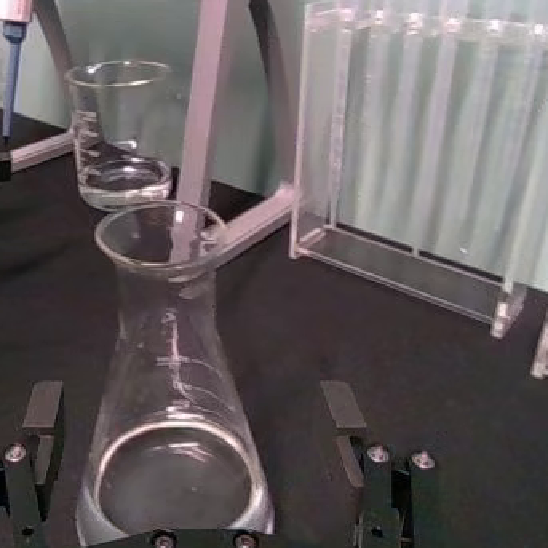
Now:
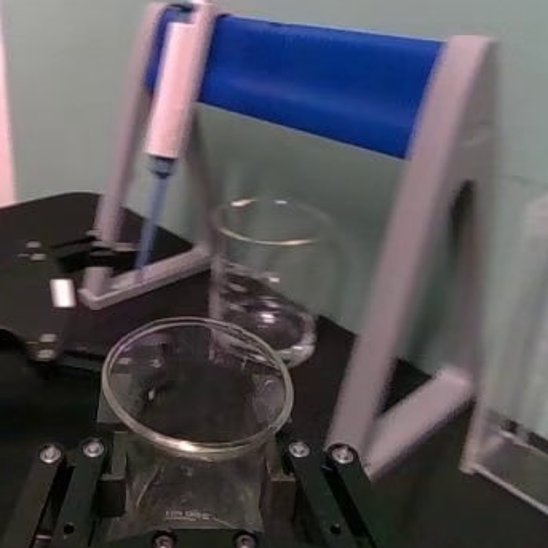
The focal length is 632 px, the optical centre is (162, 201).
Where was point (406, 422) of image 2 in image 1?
[243, 227]
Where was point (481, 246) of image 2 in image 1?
[287, 62]
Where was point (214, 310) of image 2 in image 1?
[77, 163]
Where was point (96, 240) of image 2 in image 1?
out of view
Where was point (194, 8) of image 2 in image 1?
out of view
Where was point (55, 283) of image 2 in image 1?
out of view
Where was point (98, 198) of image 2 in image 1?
out of view
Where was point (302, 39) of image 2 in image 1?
out of view
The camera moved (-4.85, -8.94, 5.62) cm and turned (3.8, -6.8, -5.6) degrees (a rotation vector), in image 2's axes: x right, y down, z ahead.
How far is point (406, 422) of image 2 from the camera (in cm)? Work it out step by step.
In image 1: (243, 227)
Lens distortion: small
Without the rotation = (243, 227) rotated by (-3.8, 6.8, 5.6) degrees = (316, 282)
Parallax in y = 282 - 422 = -140 px
Pixels from centre = 282 - 201 = 81 px
Depth = (focal length * move down - pixels from centre * move ahead) / parallax = (632 * (-8.94) - 81 * 5.62) / (-140) = (-5650.08 - 455.22) / (-140) = -6105.3 / (-140) = 43.6 cm
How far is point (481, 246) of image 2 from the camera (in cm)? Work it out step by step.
In image 1: (287, 62)
Lens distortion: small
Without the rotation = (287, 62) rotated by (-3.8, 6.8, 5.6) degrees = (376, 118)
Parallax in y = 118 - 246 = -128 px
Pixels from centre = 118 - 201 = -83 px
Depth = (focal length * move down - pixels from centre * move ahead) / parallax = (632 * (-8.94) - (-83) * 5.62) / (-128) = (-5650.08 - (-466.46)) / (-128) = -5183.62 / (-128) = 40.5 cm
